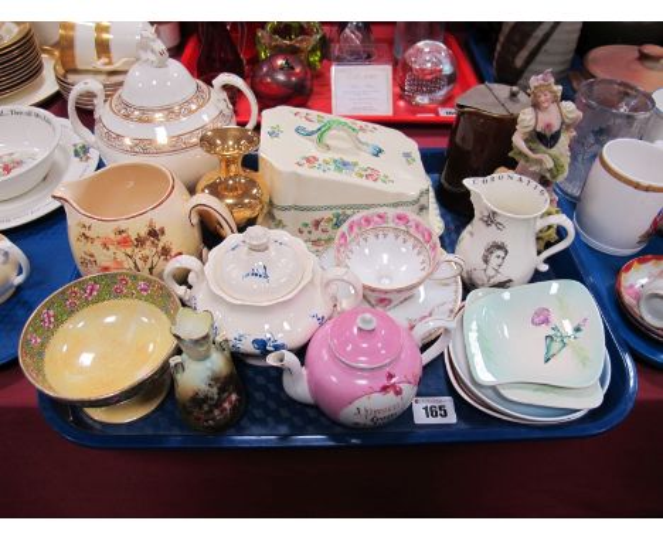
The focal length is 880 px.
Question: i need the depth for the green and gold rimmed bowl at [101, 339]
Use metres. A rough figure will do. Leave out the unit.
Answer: 0.79

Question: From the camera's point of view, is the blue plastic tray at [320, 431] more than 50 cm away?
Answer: yes

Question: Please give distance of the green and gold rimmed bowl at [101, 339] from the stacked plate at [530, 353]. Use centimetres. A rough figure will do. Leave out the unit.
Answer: 39

